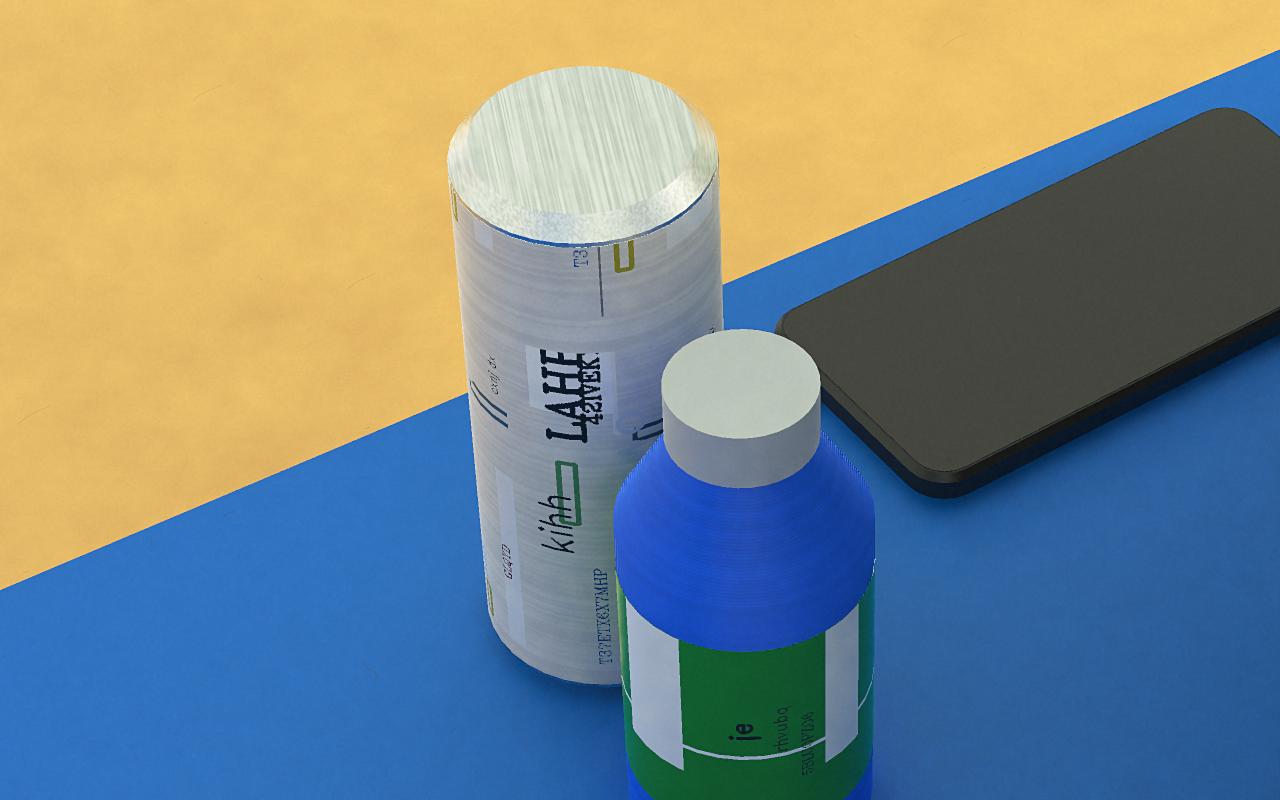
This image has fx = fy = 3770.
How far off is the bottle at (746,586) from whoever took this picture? Maybe 71.5 centimeters.
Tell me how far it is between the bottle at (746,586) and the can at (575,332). 6.2 centimeters
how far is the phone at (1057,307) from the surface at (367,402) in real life They're about 93.5 centimeters apart.
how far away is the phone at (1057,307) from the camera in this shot Its depth is about 88.1 centimeters.
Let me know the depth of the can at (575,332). The camera is 73.5 centimeters from the can at (575,332).
